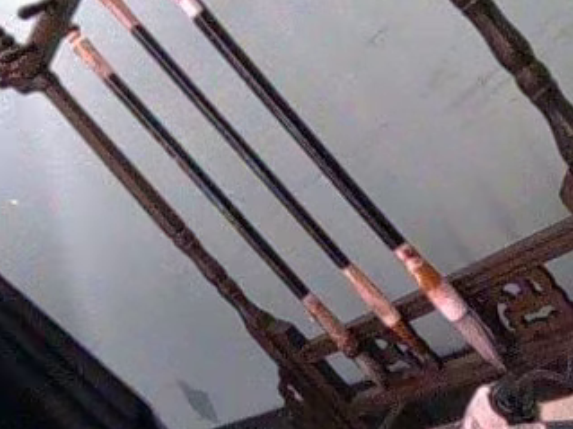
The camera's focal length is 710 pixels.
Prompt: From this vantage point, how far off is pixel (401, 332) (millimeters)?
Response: approximately 362 millimeters

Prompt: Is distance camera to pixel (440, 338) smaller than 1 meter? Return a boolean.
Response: true

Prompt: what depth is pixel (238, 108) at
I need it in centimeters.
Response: approximately 53.4 centimeters

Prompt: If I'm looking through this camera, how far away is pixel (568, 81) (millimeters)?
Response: approximately 363 millimeters

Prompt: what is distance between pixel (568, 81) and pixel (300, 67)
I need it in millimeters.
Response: approximately 180 millimeters

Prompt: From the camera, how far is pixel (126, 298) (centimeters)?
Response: approximately 86.6 centimeters

